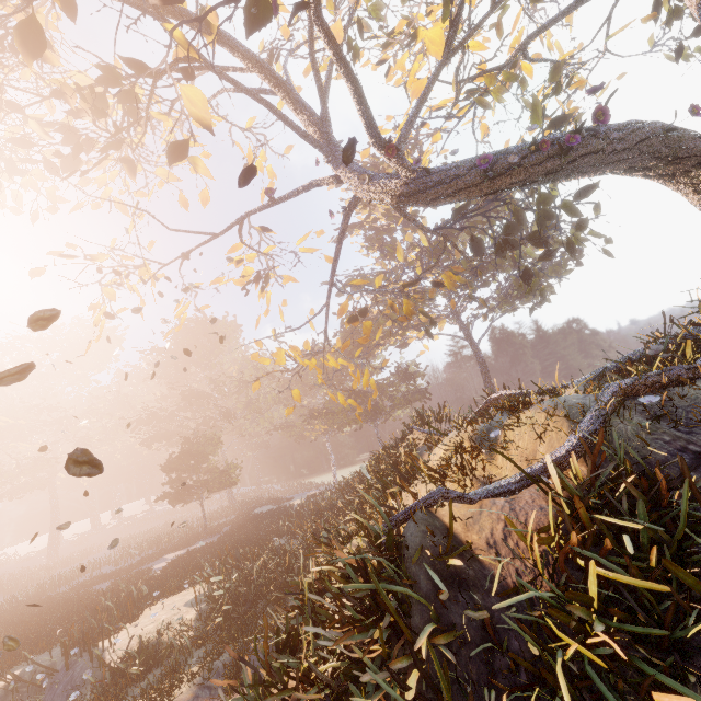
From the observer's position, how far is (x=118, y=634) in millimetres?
13648

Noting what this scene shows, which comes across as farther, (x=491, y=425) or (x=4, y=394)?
(x=4, y=394)

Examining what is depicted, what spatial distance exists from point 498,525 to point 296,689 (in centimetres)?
354

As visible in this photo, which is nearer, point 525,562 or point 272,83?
point 525,562

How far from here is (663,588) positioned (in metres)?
3.03

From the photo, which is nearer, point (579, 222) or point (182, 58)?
point (182, 58)

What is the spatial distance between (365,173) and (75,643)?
1935 cm

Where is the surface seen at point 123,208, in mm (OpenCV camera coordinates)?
(-10801, -6741, 16656)

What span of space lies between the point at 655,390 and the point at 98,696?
1623cm

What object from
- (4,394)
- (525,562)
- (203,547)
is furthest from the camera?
(4,394)

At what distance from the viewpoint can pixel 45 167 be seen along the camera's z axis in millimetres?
14148

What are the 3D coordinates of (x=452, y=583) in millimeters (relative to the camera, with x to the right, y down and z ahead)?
(1170, 2659, 4004)

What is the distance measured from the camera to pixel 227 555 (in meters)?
18.2

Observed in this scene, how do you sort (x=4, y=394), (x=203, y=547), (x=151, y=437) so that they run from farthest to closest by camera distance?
(x=4, y=394) > (x=151, y=437) > (x=203, y=547)

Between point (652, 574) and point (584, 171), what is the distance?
317 inches

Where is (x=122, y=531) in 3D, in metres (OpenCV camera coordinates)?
(-40.99, 32.53, 62.91)

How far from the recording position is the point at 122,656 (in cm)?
1197

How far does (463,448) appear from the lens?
29.2 ft

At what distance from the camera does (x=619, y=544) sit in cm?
410

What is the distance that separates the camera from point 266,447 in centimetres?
7031

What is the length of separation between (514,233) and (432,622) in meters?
14.2

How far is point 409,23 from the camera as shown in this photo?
50.1 ft

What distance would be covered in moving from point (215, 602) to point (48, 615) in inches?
578
